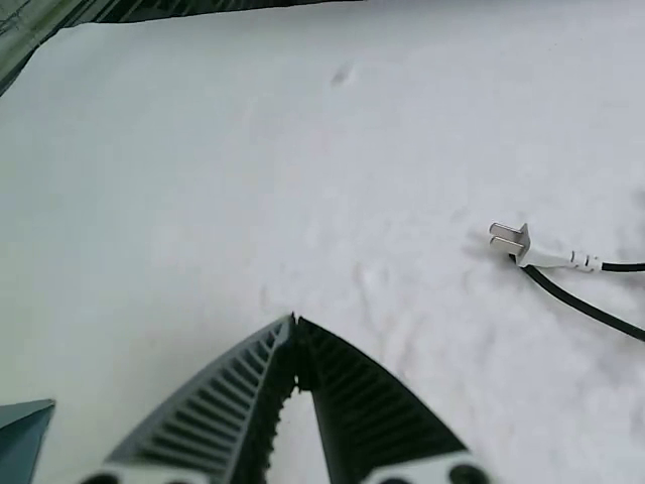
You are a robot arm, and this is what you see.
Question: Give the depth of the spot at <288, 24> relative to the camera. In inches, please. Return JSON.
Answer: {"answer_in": 13.5}

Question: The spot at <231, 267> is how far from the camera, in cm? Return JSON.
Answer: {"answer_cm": 23.8}

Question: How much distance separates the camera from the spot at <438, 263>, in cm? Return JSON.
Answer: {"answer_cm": 21.7}

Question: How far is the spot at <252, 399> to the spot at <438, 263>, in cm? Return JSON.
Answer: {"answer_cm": 14.4}

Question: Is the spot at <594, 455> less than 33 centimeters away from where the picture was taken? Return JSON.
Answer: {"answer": true}

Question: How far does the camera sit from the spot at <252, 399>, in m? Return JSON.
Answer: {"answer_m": 0.095}

